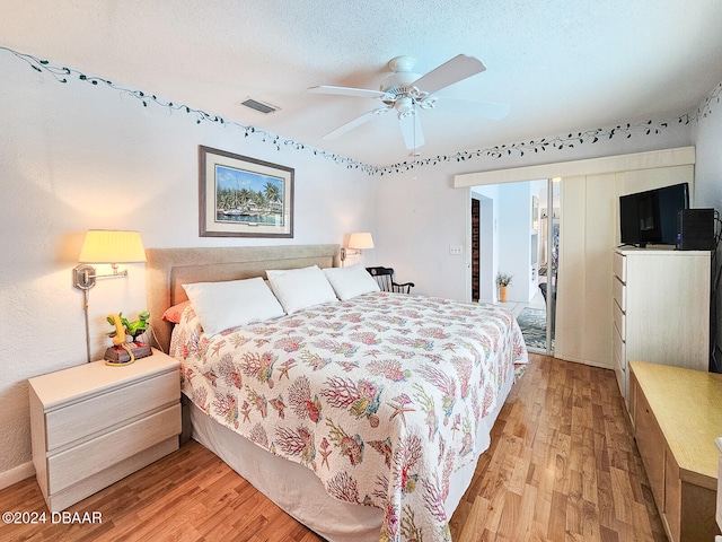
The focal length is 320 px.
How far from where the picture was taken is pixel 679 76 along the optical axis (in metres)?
2.20

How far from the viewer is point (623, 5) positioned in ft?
5.05

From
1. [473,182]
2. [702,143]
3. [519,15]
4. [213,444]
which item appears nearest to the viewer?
[519,15]

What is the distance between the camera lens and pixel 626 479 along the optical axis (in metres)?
1.76

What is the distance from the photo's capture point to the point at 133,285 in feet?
7.54

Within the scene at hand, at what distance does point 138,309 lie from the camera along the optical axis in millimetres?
2324

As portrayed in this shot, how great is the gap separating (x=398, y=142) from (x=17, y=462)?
393 cm

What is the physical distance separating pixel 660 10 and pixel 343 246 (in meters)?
3.38

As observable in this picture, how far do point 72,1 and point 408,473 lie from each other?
249cm

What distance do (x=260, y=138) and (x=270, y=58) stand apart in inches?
51.5

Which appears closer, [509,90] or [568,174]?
[509,90]

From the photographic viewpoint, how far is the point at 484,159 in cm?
392

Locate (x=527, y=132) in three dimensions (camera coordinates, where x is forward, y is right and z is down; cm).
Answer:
(330, 172, -143)

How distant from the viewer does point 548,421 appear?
7.64 feet

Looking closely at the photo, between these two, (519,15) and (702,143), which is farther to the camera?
(702,143)

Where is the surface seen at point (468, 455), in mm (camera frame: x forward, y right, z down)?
(1517, 511, 875)

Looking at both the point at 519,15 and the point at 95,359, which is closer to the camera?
the point at 519,15

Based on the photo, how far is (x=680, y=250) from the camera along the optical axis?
7.18 feet

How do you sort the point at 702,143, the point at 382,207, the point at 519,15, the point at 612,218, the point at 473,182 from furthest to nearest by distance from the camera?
the point at 382,207 → the point at 473,182 → the point at 612,218 → the point at 702,143 → the point at 519,15

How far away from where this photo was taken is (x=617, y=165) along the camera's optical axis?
311 centimetres

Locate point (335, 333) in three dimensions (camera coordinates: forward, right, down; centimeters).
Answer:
(200, -16, 39)

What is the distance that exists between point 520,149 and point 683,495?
3.39 m

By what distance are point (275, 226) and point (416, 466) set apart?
2.74 metres
